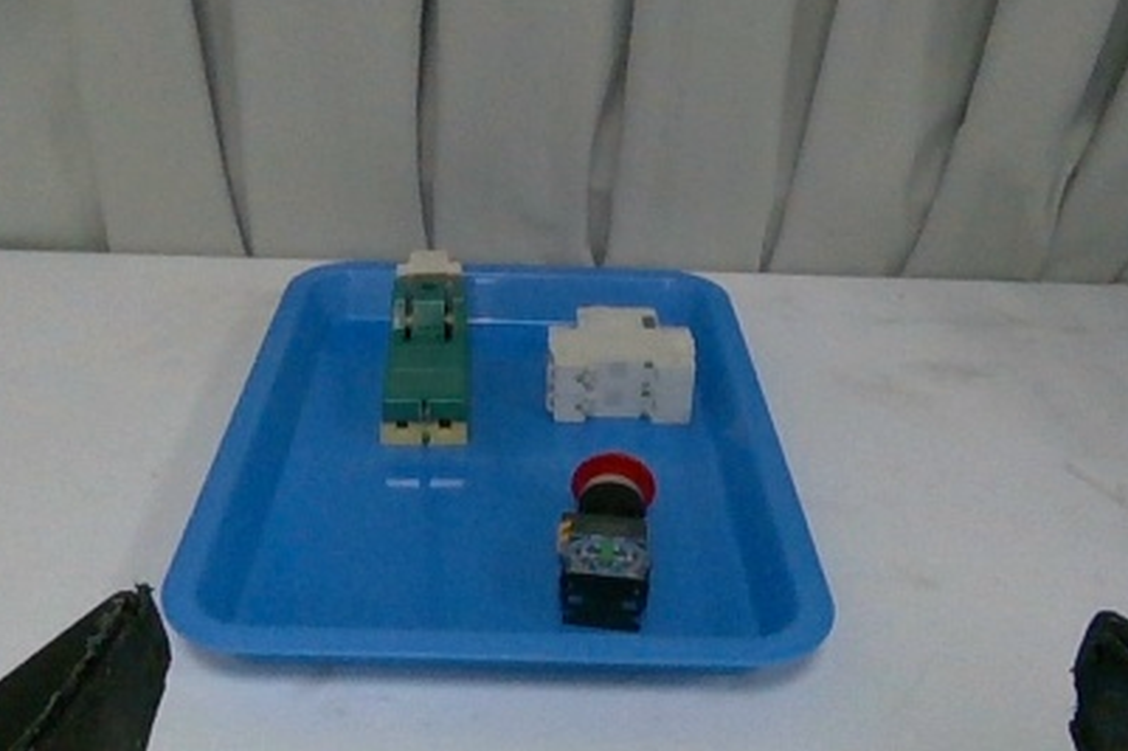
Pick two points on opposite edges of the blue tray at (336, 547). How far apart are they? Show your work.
True size ~ 25.6 cm
Edges: (215, 459), (786, 473)
Apparent size = sqrt((786 - 215)**2 + (473 - 459)**2) = 571 px
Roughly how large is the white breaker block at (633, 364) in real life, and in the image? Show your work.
True size ~ 7.3 cm
Edges: (550, 362), (693, 366)
Apparent size = sqrt((693 - 550)**2 + (366 - 362)**2) = 143 px
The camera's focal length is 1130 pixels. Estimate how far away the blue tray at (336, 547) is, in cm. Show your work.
Distance = focal length * true size / apparent size = 1130 * 25.6 / 571 = 50.7 cm
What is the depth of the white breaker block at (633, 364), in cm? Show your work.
Distance = focal length * true size / apparent size = 1130 * 7.3 / 143 = 57.7 cm
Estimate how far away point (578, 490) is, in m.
0.498
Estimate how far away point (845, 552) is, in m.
0.509
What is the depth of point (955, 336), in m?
0.685
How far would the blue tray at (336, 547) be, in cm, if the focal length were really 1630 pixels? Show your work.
Distance = focal length * true size / apparent size = 1630 * 25.6 / 571 = 73.1 cm
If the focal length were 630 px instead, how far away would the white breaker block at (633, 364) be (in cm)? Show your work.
Distance = focal length * true size / apparent size = 630 * 7.3 / 143 = 32.2 cm
